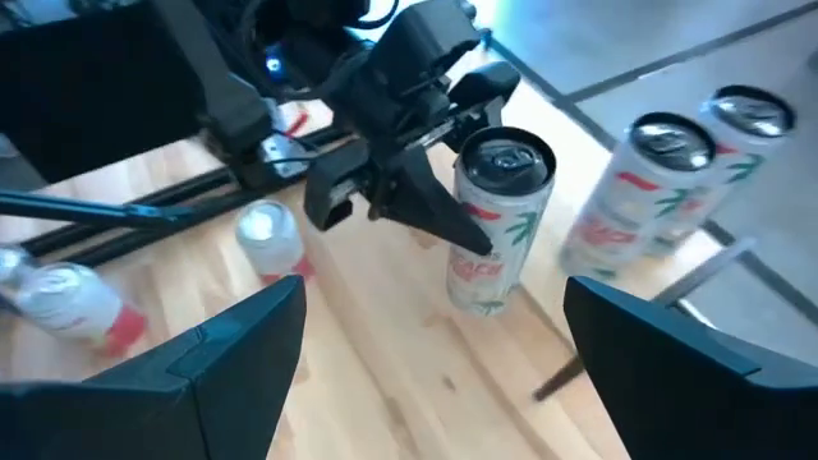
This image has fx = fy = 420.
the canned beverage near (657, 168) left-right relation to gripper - right
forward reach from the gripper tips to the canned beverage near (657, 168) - 0.18m
